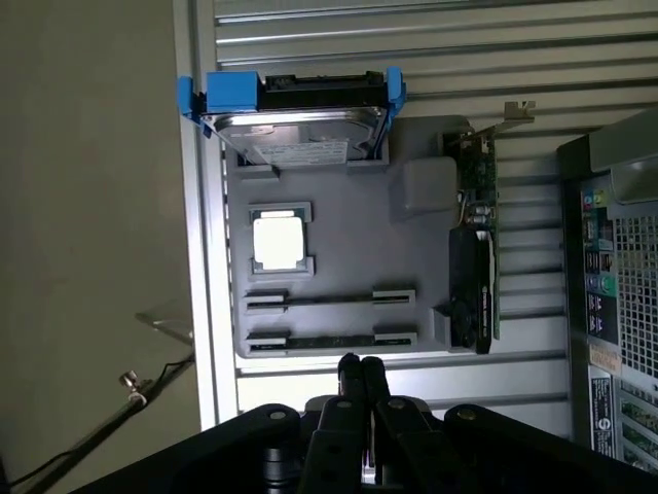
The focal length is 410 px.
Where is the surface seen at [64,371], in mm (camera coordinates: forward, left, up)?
(1206, 796, -360)

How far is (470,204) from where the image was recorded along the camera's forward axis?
299 mm

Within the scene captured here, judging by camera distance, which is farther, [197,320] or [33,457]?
[33,457]

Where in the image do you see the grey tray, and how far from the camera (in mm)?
(350, 252), 353 mm

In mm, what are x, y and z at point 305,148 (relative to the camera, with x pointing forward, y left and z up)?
(270, 15, 69)

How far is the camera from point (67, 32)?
118.8 cm

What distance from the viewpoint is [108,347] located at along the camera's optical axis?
3.934 feet

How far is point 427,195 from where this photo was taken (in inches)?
8.53

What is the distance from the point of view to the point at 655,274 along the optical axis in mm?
269

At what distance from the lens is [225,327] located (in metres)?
0.368

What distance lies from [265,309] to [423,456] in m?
0.266

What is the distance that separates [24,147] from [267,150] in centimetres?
130.0

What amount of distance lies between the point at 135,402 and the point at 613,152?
0.579m

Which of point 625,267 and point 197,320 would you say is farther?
point 197,320

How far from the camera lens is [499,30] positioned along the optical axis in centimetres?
35.6

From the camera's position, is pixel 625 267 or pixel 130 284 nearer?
pixel 625 267

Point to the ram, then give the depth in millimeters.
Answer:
(329,340), 349 millimeters

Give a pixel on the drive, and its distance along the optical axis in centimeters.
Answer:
[297, 125], 21.8 centimeters

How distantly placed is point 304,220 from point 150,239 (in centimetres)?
98.3

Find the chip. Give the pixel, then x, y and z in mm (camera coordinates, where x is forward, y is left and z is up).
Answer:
(281, 239), at (342, 40, 10)

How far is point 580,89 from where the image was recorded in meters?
0.354
